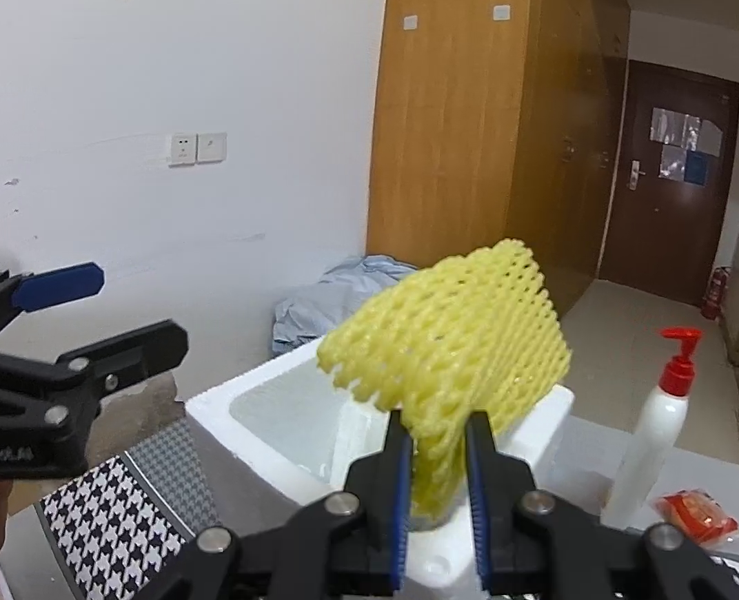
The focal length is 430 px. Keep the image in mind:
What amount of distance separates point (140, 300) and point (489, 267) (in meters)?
1.104

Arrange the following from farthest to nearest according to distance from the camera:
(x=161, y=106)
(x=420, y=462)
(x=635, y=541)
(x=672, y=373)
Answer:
(x=161, y=106) → (x=672, y=373) → (x=420, y=462) → (x=635, y=541)

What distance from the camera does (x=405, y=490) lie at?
0.087 metres

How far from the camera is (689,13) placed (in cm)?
209.0

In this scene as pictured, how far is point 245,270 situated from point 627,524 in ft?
3.996

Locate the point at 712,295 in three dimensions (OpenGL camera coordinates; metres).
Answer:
(2.720, 0.057, -2.569)

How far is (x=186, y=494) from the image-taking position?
34.9 cm

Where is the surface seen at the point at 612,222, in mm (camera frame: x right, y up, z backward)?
(2076, 700, -3182)

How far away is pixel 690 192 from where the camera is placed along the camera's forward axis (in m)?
2.663

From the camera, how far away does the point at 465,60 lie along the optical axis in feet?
4.078

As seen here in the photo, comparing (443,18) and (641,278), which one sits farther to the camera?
(641,278)

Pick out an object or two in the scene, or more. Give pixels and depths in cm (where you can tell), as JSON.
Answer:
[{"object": "white foam box", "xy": [271, 415], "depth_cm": 26.6}, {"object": "red snack packet", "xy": [695, 515], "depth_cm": 26.6}, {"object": "yellow foam net sleeve", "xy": [457, 339]}]

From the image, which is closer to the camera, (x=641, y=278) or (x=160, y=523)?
(x=160, y=523)

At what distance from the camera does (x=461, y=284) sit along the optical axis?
5.63 inches

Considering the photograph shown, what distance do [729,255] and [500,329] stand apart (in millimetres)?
3790

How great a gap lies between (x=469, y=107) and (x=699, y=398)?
1832 mm

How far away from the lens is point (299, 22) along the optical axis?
1128mm

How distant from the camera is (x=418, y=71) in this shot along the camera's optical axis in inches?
53.97
